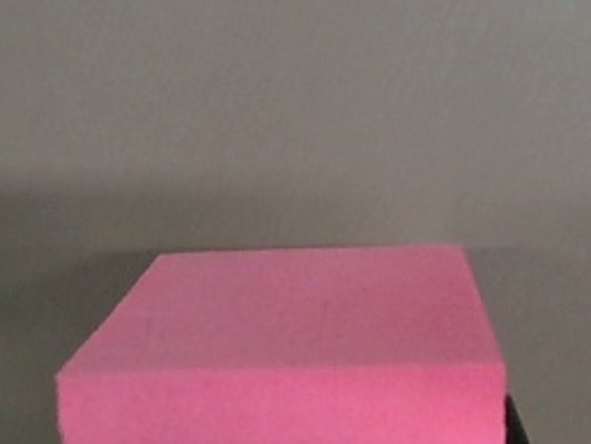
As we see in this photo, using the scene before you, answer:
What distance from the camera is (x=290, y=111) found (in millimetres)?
204

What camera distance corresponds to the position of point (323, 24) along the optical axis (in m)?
0.20

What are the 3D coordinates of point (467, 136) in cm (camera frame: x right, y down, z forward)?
(4.0, -2.0, 20.1)

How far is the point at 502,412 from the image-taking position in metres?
0.12

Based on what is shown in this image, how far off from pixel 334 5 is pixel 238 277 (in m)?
0.07

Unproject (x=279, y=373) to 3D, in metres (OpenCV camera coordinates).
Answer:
(-0.002, 0.020, 0.124)

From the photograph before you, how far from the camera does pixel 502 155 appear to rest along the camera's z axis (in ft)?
0.66

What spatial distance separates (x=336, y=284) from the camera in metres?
0.17

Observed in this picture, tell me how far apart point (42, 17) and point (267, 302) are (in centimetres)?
9.6

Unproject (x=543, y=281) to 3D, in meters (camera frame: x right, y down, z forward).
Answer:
(0.058, 0.014, 0.205)

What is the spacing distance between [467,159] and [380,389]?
0.09m

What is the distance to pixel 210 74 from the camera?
205 millimetres

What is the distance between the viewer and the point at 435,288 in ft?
0.52

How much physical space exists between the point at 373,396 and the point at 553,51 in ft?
0.35

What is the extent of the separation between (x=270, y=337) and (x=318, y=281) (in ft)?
0.10

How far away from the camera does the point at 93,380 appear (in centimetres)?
12.5

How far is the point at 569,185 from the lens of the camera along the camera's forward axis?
0.20m

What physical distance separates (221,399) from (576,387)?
0.11m
